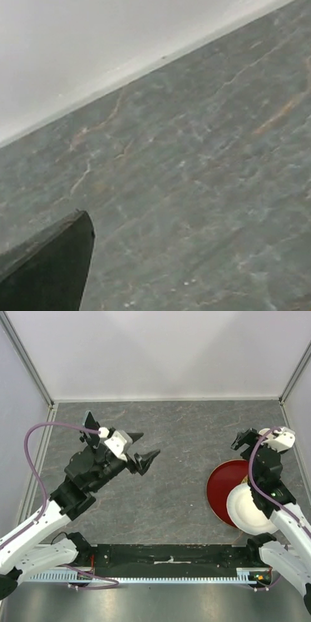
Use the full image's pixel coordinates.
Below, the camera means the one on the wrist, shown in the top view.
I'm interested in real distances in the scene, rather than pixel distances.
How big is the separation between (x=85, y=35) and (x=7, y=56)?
0.318ft

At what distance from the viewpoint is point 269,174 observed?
1.498 ft

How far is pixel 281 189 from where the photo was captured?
0.44 meters

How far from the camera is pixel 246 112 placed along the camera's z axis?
513 millimetres

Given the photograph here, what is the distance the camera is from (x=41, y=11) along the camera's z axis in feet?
1.94

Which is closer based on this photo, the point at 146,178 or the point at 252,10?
the point at 146,178

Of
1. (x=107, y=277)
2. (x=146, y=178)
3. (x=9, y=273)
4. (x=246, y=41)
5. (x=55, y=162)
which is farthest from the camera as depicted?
(x=55, y=162)

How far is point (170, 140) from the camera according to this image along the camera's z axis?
54.4 cm

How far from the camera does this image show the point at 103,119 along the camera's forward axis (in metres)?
0.62

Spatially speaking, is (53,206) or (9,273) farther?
(53,206)

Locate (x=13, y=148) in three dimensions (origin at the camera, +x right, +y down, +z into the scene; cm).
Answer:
(-18.1, -0.9, 67.3)

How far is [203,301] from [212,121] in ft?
0.65

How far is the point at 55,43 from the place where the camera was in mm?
621

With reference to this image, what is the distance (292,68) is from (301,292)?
0.25 meters

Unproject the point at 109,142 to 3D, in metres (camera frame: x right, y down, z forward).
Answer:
(-0.051, -0.015, 0.589)

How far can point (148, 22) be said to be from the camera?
0.62m

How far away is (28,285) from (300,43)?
484 mm

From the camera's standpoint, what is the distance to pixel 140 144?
22.18 inches

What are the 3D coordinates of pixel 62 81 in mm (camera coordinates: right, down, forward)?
(-118, -97, 663)

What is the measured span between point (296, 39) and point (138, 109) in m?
0.20

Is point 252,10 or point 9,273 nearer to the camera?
point 9,273

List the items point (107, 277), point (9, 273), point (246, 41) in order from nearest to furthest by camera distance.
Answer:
point (9, 273) < point (107, 277) < point (246, 41)

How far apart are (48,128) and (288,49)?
12.72 inches
